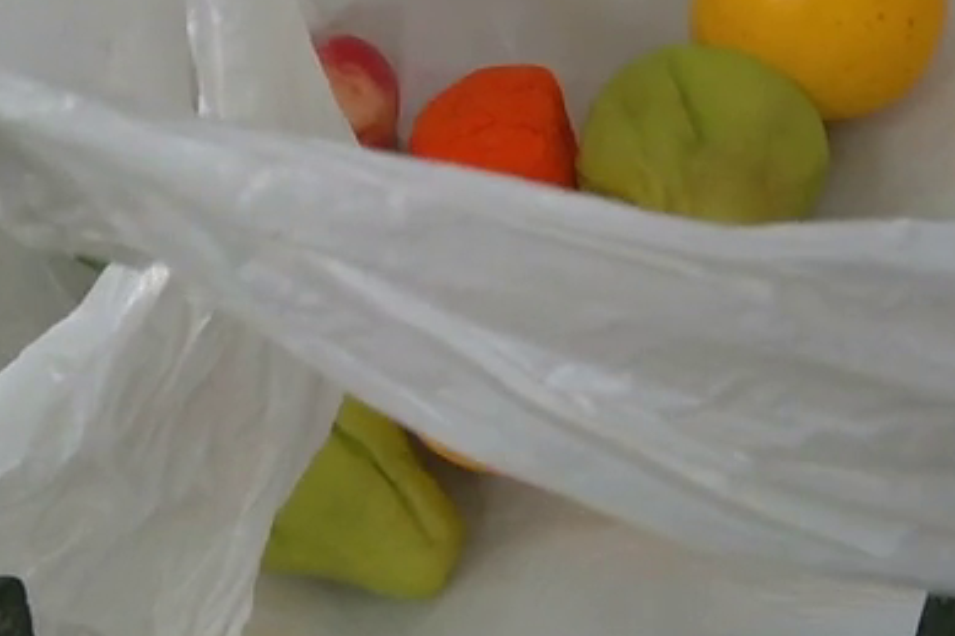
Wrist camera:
Spin the picture a full turn in its own plane. Which side of the green pear @ (369,509) is the green apple @ (703,136) on then, right or left? -> Right
Relative to the green apple @ (703,136), is a leftward gripper move in the camera view a move away from or toward it? -> Away from
If you rotated this photo by 180 degrees, would the green pear @ (369,509) be the higher of the two, compared with the green apple @ (703,136)? -> Yes
